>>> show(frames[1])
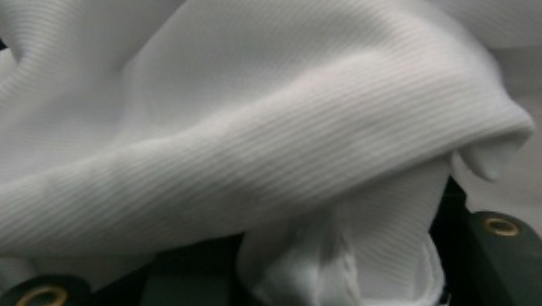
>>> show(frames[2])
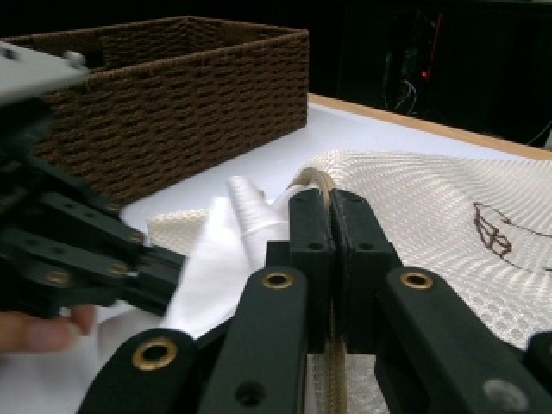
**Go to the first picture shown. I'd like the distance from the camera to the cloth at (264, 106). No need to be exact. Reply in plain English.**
It's about 2 inches away.

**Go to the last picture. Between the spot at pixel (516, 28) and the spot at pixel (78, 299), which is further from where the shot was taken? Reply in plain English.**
The more distant is the spot at pixel (516, 28).

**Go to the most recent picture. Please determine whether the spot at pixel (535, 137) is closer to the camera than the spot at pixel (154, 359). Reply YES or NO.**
NO.

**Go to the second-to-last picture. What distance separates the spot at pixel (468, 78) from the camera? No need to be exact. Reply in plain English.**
Maybe 2 inches.

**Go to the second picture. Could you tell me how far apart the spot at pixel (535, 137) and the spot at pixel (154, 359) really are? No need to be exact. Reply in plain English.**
It comes to 70 inches.

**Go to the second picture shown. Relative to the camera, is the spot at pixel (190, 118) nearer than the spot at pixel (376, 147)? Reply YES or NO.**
YES.

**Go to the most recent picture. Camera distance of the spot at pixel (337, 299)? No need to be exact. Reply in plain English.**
3 inches.

